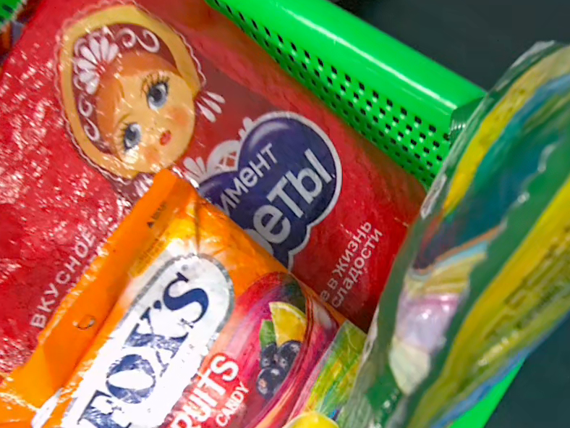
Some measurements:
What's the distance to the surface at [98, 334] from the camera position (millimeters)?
207 mm.
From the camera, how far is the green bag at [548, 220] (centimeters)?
Maybe 7.5 cm.
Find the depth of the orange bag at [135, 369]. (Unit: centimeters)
The orange bag at [135, 369] sits about 20.3 cm away.
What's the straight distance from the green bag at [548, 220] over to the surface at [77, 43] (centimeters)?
About 21.5 cm.
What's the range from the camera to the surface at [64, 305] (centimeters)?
20.5 cm from the camera.
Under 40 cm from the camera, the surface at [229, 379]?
yes
